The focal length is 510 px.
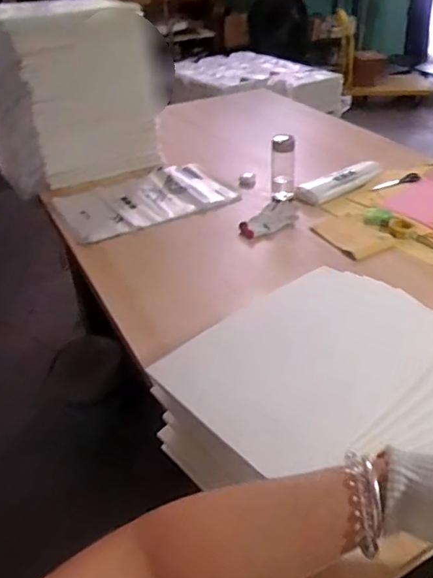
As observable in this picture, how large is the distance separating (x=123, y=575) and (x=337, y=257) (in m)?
0.970

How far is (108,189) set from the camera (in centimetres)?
151.6

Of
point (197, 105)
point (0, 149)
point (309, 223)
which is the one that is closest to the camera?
point (309, 223)

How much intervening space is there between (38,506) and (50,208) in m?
0.799

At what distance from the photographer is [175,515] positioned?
0.379 metres

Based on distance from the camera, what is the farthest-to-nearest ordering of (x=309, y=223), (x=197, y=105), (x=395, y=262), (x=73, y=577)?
(x=197, y=105), (x=309, y=223), (x=395, y=262), (x=73, y=577)

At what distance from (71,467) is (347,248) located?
921mm

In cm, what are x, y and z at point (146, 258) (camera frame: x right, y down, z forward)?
(-16.2, -7.7, 122.0)

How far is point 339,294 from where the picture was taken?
2.806 feet

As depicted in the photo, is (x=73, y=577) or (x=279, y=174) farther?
(x=279, y=174)

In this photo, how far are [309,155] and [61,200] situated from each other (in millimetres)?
1252

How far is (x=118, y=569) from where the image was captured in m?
0.350

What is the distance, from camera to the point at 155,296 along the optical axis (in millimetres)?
1138

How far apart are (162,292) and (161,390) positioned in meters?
0.433

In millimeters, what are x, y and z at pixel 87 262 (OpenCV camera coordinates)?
(-284, -64, 1163)

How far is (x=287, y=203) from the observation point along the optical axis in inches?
55.80

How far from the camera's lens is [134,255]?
1223 mm

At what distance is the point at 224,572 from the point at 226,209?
1.131 metres

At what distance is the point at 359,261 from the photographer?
47.05 inches

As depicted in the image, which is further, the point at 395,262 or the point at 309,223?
the point at 309,223

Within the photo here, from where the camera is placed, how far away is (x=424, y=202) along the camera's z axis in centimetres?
132.4

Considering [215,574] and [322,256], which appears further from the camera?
[322,256]

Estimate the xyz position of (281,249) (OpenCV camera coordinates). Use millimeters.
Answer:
(162, -104, 1255)
